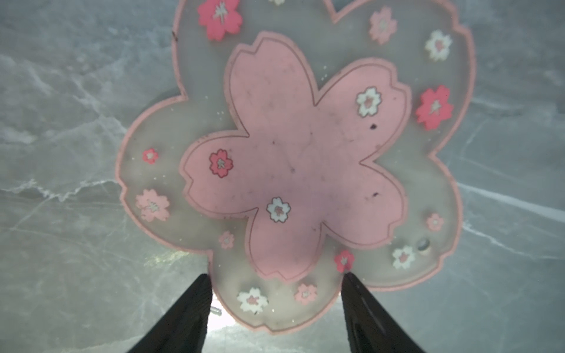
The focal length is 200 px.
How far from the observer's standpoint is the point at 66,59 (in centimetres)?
8.1

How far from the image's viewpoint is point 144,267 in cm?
9.8

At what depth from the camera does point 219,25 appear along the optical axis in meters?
0.077

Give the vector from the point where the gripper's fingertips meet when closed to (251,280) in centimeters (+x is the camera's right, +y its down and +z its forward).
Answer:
(-1.1, 0.1, 0.5)

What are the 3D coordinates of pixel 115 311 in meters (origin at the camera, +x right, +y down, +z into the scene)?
(-0.083, 0.068, 0.103)

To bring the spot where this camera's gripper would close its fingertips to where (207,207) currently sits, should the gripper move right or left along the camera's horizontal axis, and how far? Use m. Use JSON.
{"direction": "left", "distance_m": 0.031}

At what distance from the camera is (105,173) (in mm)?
90

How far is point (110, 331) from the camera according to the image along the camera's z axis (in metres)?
0.105

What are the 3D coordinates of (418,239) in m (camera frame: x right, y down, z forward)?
(0.068, 0.031, 0.094)

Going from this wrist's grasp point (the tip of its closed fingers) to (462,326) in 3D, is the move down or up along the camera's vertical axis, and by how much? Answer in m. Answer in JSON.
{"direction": "down", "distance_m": 0.025}

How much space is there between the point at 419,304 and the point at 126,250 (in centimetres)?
14.8

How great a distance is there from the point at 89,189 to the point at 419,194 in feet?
0.496

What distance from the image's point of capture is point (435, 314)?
0.333 feet

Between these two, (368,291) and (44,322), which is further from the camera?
(44,322)

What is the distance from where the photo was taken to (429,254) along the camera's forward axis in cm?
9.6

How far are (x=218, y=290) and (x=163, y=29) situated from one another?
0.112 meters

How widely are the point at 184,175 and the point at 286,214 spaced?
0.049 meters

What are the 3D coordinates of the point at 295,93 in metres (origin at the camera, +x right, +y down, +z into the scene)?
(0.008, -0.030, 0.082)

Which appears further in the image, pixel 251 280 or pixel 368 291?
pixel 251 280

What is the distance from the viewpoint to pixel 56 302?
0.334ft

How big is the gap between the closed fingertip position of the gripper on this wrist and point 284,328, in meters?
0.029

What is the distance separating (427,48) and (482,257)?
0.313 ft

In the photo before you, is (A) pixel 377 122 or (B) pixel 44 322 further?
(B) pixel 44 322

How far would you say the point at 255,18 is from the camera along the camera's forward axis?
3.03 inches

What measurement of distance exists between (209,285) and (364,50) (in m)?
0.116
